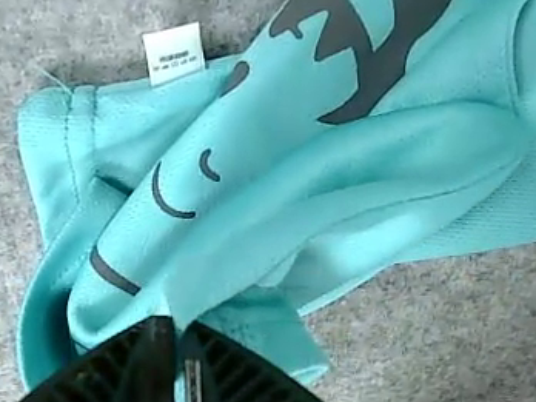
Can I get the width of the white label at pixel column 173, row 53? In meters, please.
~0.015 m
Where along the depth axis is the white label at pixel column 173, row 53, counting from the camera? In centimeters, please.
~18.1 cm
